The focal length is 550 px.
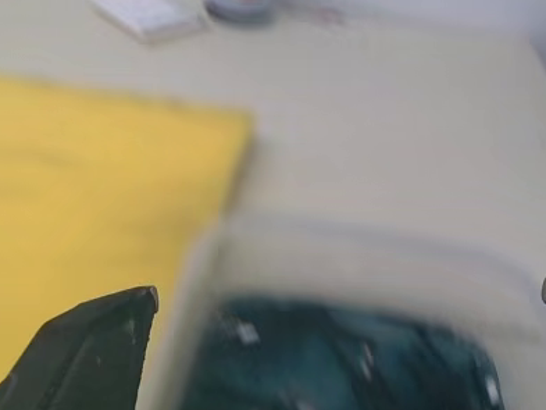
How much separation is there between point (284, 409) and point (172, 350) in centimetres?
4.9

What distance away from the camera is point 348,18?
0.576 meters

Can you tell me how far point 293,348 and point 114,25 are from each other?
380mm

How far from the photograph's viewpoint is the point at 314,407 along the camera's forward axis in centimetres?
21.3

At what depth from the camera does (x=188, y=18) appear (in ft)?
1.716

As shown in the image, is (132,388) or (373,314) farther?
(373,314)

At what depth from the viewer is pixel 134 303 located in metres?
0.093

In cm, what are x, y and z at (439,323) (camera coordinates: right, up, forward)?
(8.0, -5.6, 25.2)

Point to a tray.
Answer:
(350,259)

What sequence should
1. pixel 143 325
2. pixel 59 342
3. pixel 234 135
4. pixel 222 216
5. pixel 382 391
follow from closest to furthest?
pixel 59 342 → pixel 143 325 → pixel 382 391 → pixel 222 216 → pixel 234 135

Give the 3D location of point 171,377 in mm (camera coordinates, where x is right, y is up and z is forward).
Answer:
(-37, -63, 199)

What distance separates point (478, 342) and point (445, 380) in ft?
0.094

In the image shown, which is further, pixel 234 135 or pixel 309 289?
pixel 234 135

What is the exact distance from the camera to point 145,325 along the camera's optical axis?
0.323ft

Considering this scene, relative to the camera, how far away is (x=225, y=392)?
0.206 m

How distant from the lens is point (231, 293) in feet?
0.803

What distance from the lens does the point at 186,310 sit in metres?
0.219

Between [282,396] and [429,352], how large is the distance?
0.073 meters
